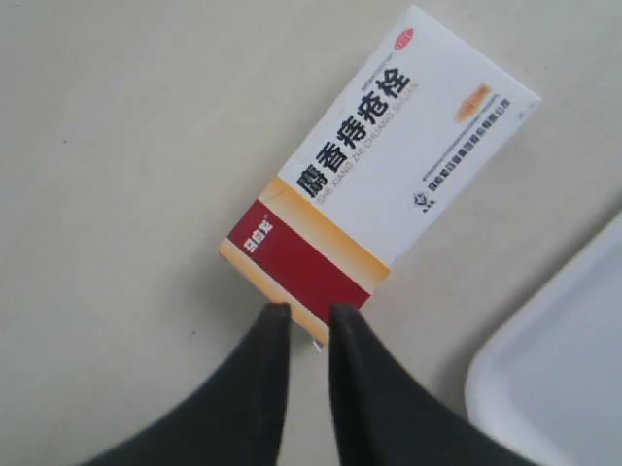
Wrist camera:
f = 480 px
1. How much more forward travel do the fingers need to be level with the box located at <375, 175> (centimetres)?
7.9 centimetres from the fingertips.
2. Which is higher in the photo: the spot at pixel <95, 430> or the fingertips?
The fingertips are higher in the photo.
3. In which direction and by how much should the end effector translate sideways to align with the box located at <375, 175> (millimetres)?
Looks like 24 millimetres to the right.
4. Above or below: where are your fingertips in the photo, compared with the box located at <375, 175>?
The fingertips appear below the box located at <375, 175> in the photo.
